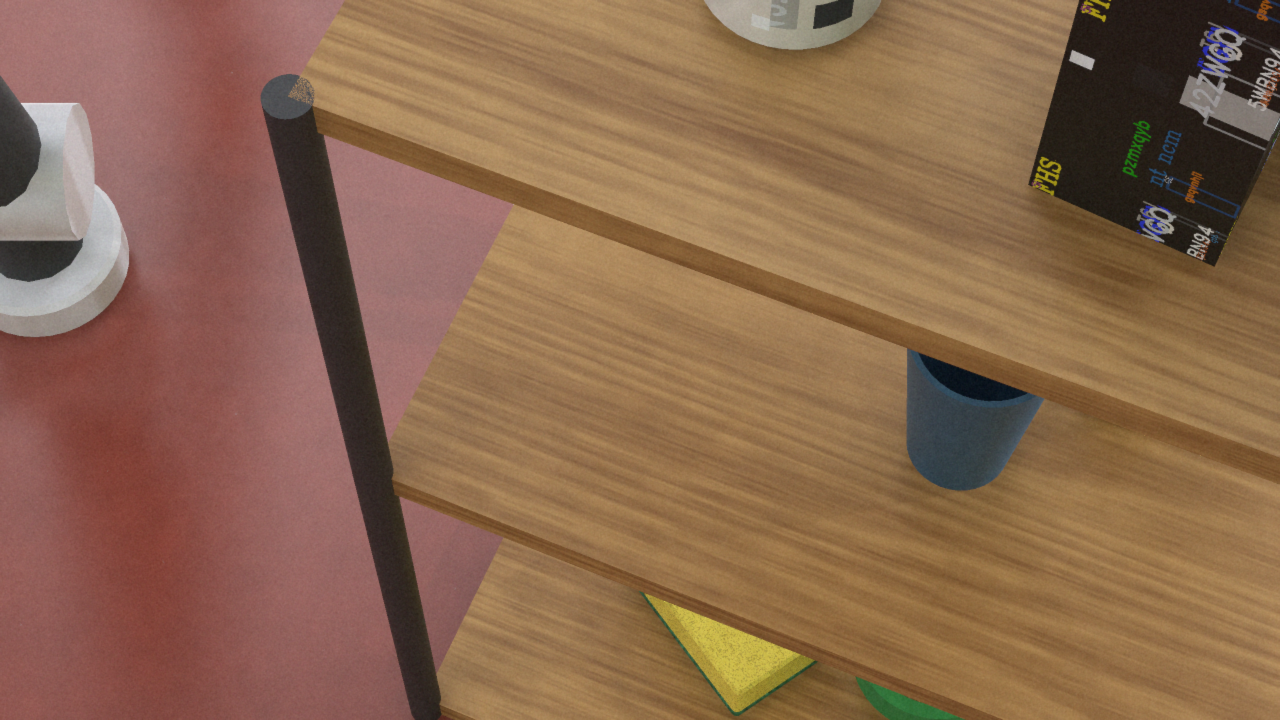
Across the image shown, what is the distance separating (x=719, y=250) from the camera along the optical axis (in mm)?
800

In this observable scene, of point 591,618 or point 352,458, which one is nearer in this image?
point 352,458

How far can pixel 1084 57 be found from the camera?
2.427 feet

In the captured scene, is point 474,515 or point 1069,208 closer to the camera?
point 1069,208

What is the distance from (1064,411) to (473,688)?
429 millimetres

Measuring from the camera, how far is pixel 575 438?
110.9 cm

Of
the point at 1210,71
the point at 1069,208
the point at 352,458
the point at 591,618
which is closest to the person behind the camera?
the point at 1210,71

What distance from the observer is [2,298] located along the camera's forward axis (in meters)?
1.477

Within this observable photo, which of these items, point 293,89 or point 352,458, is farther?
point 352,458

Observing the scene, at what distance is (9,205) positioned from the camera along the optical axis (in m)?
1.394

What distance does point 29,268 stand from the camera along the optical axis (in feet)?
4.821

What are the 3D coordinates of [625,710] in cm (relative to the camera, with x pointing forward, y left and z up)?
(137.0, 0.8, -20.3)

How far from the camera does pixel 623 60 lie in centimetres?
83.6

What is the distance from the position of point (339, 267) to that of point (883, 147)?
228 millimetres

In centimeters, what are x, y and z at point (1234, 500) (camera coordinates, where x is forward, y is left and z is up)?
(109.5, -27.5, -6.5)

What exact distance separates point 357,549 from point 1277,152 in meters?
0.755

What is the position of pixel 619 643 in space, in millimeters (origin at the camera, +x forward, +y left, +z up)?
(1390, 12, -167)

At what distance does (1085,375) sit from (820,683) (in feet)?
2.064

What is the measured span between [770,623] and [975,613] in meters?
0.093

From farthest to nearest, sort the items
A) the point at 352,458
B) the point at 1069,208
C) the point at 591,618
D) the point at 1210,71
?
the point at 591,618 > the point at 352,458 > the point at 1069,208 > the point at 1210,71

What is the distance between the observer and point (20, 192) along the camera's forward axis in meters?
1.388

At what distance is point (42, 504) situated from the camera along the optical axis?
1449 millimetres
